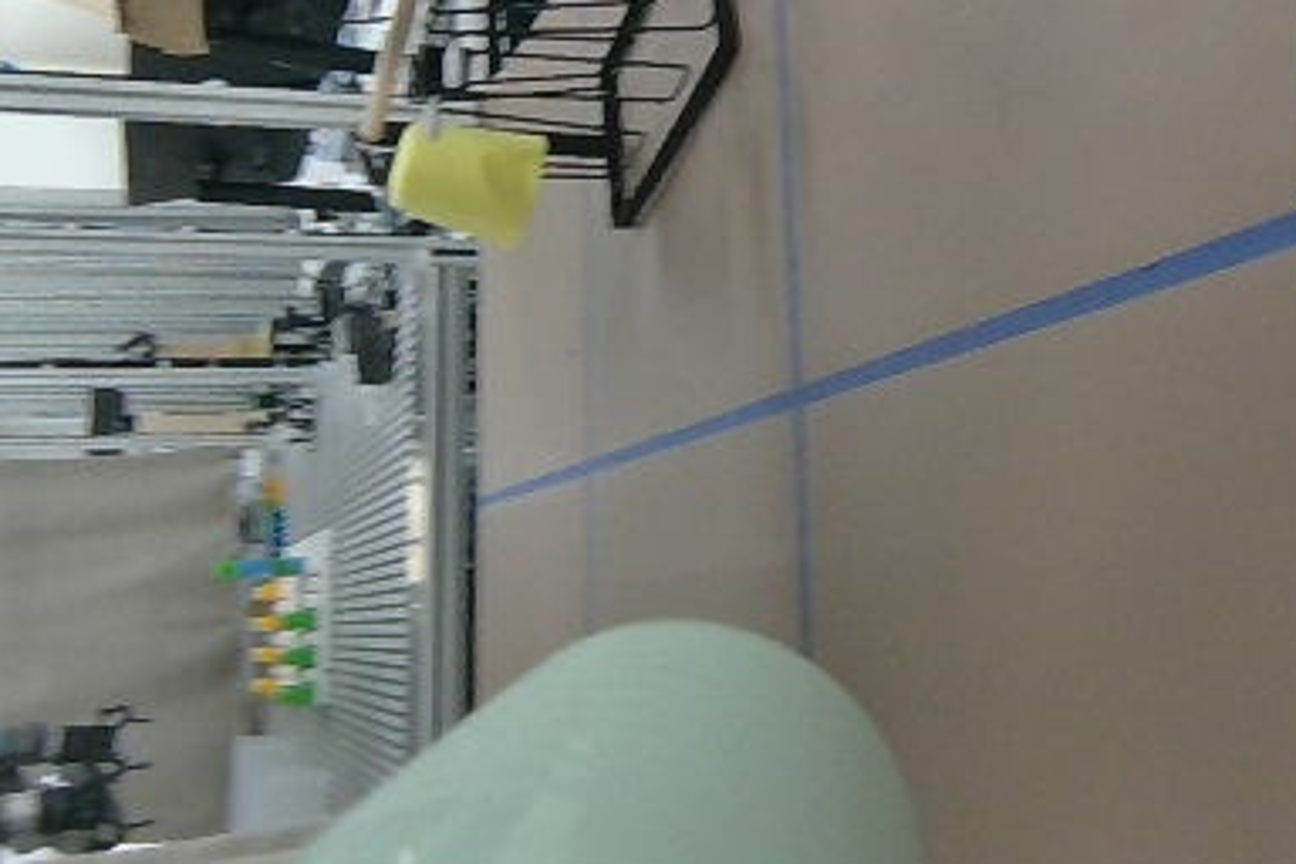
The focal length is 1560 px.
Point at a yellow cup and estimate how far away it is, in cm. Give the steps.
Position in the image: (460, 177)
Edge pixels: (396, 163), (534, 194)
Span in pixels = √((534 − 396)² + (194 − 163)²) = 141 px
Physical span ≈ 8.7 cm
Depth = focal length × physical span ÷ span in pixels = 1560 × 8.7 ÷ 141 = 96.3 cm
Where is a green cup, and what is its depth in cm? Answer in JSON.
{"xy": [656, 852], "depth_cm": 12.4}
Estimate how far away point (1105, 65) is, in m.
0.544
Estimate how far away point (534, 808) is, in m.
0.128
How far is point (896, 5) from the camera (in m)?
0.699
